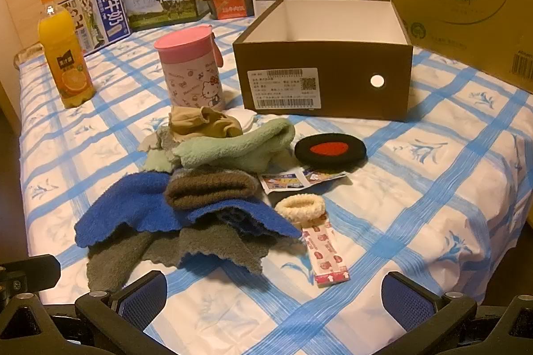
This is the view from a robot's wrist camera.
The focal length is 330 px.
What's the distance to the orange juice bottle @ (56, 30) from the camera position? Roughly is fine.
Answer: 53cm
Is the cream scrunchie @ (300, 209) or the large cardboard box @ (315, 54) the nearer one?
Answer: the cream scrunchie
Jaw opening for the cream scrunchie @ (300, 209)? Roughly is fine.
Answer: 5cm
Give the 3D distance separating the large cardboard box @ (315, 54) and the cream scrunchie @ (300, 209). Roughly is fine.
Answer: 22cm
